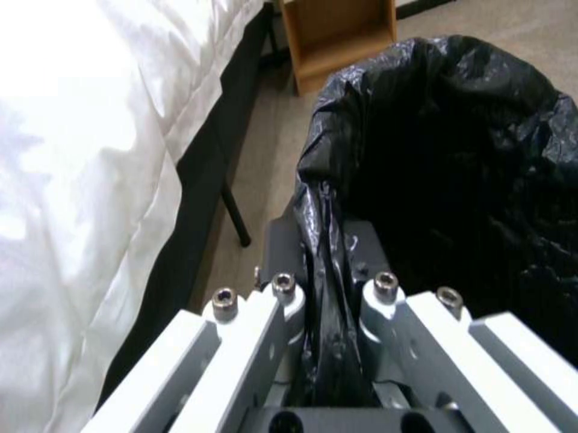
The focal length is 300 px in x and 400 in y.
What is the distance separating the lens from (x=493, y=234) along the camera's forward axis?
0.18m

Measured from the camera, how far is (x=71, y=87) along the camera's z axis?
25.5 cm

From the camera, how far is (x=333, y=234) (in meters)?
0.11

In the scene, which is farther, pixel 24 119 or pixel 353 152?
pixel 24 119

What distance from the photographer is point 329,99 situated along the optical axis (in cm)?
14.0

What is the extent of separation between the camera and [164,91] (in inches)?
15.37

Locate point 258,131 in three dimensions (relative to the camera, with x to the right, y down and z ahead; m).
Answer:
(-0.114, -0.255, 1.187)

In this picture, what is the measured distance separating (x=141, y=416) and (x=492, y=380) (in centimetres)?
7.7

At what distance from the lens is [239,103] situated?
808 millimetres

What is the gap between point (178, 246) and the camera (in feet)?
1.51

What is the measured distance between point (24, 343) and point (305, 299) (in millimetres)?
224

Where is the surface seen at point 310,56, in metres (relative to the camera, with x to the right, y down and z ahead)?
(0.106, -0.528, 1.303)

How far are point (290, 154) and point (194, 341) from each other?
0.95m

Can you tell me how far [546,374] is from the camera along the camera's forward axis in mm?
67

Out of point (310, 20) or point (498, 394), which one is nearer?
point (498, 394)

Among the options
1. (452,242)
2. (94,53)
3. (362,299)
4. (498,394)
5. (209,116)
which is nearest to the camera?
(498,394)

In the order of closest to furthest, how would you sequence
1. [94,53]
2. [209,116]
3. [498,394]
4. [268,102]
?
[498,394] → [94,53] → [209,116] → [268,102]

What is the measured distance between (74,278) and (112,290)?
4.3 centimetres

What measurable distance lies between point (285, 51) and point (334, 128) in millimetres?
1522

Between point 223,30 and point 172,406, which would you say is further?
point 223,30

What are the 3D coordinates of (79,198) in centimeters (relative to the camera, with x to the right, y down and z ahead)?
(-17.6, -1.1, 24.9)

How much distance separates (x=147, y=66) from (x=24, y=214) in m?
0.20

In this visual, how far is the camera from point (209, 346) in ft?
0.29
